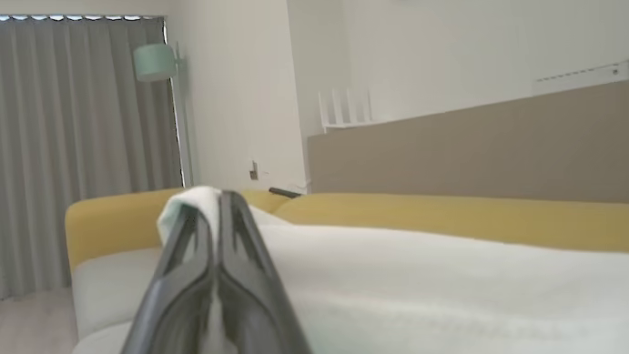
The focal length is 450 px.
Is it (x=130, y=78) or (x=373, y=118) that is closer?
(x=373, y=118)

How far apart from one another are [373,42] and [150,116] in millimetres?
2080

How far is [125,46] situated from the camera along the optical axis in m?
3.208

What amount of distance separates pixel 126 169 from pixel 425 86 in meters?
2.371

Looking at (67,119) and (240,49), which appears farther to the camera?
(67,119)

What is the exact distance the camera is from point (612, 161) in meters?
0.954

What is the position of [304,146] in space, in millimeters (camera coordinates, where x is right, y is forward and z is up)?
(-45, 1846, 123)

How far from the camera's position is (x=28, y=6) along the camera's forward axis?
9.206 ft

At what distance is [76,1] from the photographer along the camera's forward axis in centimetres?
298.5

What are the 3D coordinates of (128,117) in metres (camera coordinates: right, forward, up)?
(-1.411, 3.207, 0.457)

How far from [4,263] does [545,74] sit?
320.1 cm

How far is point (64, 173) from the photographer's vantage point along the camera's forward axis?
294.6 centimetres

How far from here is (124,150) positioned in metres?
3.182

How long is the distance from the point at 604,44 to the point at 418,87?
23.05 inches

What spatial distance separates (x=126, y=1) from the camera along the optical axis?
3.178 metres

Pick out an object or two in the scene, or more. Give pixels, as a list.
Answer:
- garment (494, 331)

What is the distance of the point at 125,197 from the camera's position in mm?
2518

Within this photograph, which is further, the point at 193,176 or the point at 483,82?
the point at 193,176
